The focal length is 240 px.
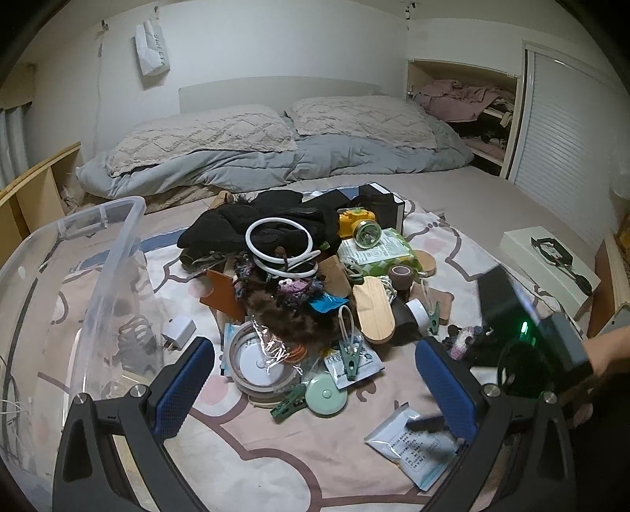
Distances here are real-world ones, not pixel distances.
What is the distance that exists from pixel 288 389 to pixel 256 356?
0.052m

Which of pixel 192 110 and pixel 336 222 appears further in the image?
pixel 192 110

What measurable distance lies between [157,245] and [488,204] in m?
1.056

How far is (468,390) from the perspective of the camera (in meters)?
0.064

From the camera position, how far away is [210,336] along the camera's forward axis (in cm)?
33.1

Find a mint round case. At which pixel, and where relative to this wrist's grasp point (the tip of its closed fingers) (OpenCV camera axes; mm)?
(327, 396), offset (17, 109, 118)

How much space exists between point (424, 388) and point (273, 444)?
197mm

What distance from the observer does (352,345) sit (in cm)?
28.3

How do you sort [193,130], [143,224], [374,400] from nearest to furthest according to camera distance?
[374,400] < [143,224] < [193,130]

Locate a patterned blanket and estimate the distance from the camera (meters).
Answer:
[244,445], 0.210 meters

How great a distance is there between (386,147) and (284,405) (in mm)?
999

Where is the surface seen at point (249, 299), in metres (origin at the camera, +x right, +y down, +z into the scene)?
(-0.072, 0.033, 0.268)

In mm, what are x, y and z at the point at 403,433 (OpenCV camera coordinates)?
(101, 182, 211)

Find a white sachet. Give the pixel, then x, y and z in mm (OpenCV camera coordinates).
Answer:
(417, 445), at (115, 191, 194)

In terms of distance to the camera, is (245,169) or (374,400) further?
(245,169)

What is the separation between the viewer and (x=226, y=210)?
0.361 m

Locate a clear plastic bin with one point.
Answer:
(99, 244)

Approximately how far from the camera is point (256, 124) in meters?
0.714

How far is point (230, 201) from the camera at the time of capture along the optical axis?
20.50 inches

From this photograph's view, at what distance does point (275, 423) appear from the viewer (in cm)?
23.4

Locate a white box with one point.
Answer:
(551, 268)

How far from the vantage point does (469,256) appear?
17.48 inches

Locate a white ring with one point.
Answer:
(276, 244)
